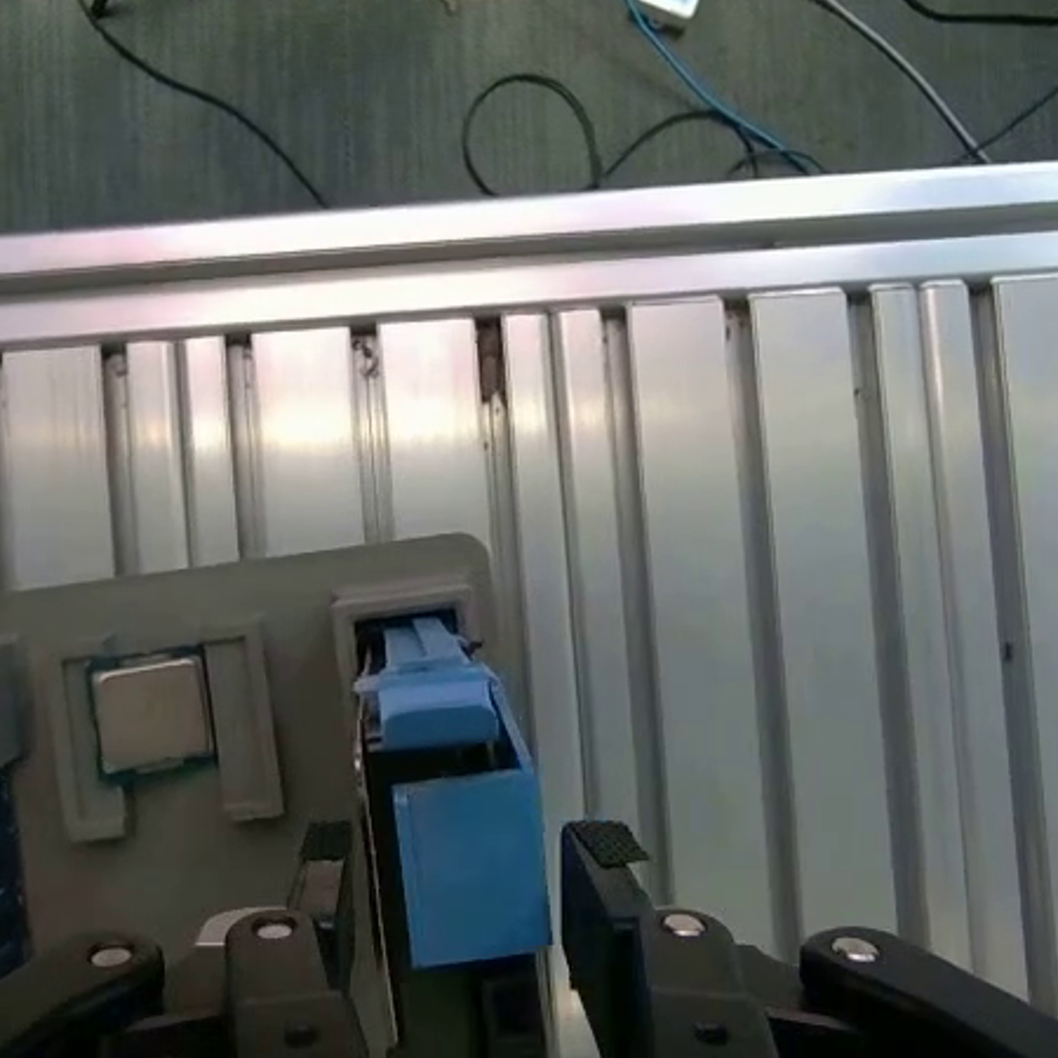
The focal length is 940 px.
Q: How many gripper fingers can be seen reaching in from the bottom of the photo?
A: Two gripper fingers can be seen.
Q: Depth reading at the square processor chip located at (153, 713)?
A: 274 mm
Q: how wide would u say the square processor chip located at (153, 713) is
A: 31 mm
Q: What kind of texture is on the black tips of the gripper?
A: The black tips have a rough, bumpy texture.
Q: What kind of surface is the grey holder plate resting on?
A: It is resting on a silvery metal surface with long grooves.
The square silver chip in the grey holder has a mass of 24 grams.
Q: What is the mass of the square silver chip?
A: The square silver chip has a mass of 24 grams.
